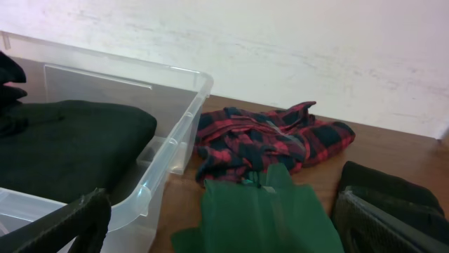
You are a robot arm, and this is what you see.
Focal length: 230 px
Query: The green garment at (x=263, y=210): nearer than 10in to the end effector's fingertips?
Result: yes
Query: The red plaid shirt at (x=273, y=140) is how far from the camera (inches)? Just the number.
Result: 14.9
Query: Must the end effector translate rightward to align with the red plaid shirt at (x=273, y=140)?
Result: yes
